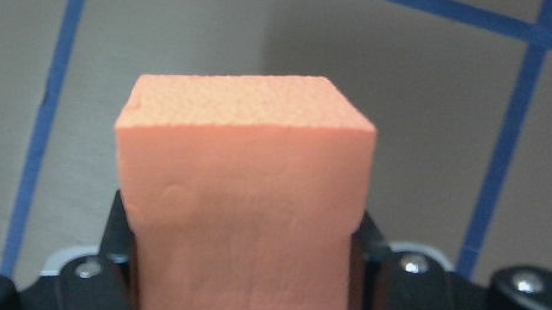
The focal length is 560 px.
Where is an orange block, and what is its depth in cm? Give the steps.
Position in the image: (245, 171)
Opposite edges: (131, 223), (357, 225)
Size in the image = √((357 - 131)² + (225 - 223)²) = 226 px
Physical size ≈ 5.2 cm
Depth = focal length · physical size / size in the image = 560 · 5.2 / 226 = 12.9 cm
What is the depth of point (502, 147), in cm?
28.9
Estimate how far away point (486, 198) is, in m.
0.292
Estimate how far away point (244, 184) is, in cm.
12.5
